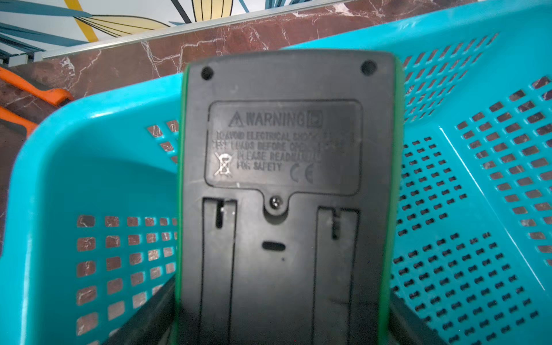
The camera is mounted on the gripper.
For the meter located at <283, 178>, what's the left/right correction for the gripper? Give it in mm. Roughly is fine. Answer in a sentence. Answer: For the fingers to line up with the meter located at <283, 178>, the hand should shift 4 millimetres right.
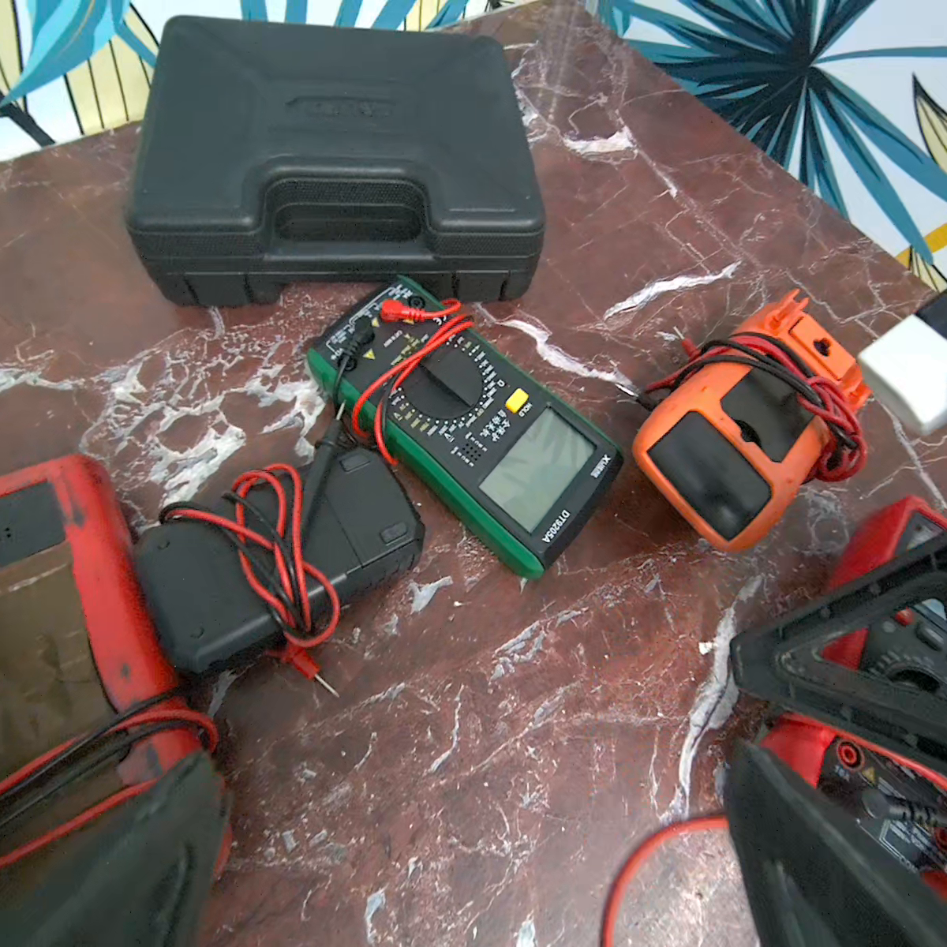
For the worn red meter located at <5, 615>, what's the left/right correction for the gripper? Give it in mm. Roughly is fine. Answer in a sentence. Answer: For the fingers to line up with the worn red meter located at <5, 615>, the hand should shift 187 millimetres left.
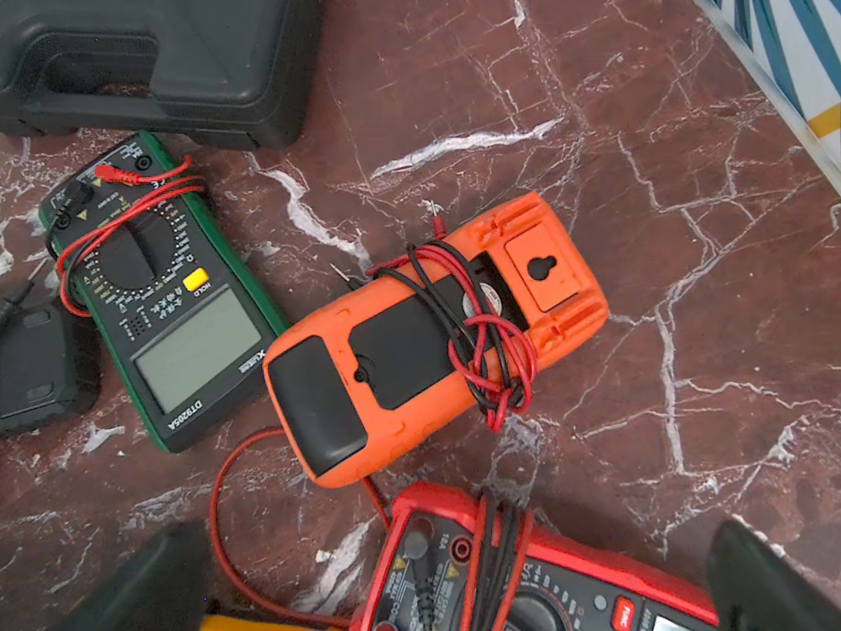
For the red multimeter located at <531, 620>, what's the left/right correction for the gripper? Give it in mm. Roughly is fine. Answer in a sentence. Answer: For the fingers to line up with the red multimeter located at <531, 620>, the hand should shift 34 millimetres right.
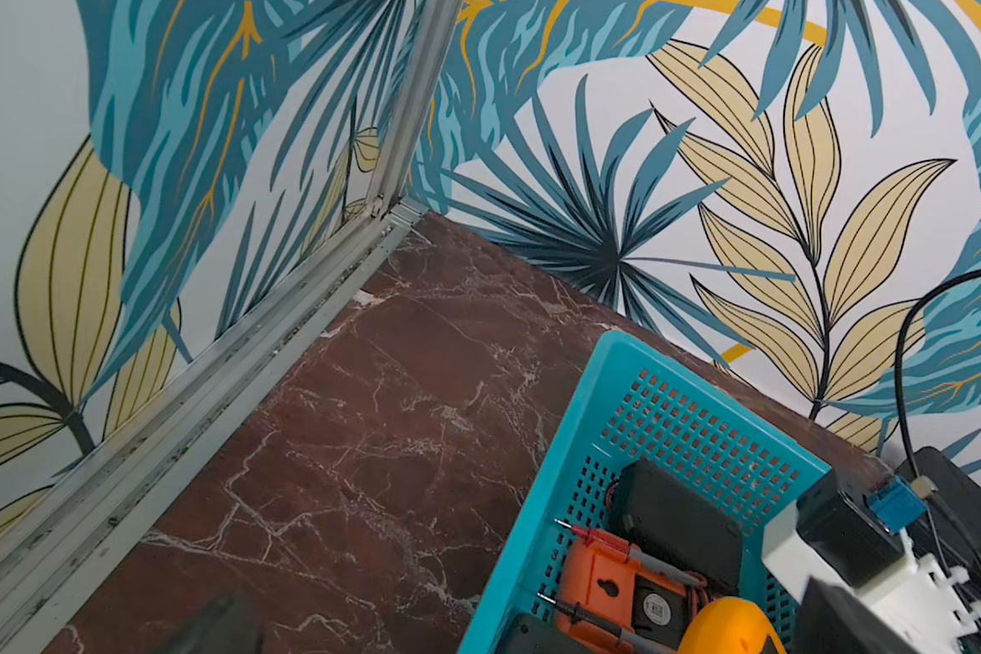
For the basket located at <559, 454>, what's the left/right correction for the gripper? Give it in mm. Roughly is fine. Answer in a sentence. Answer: For the fingers to line up with the basket located at <559, 454>, the hand should shift 22 millimetres right.
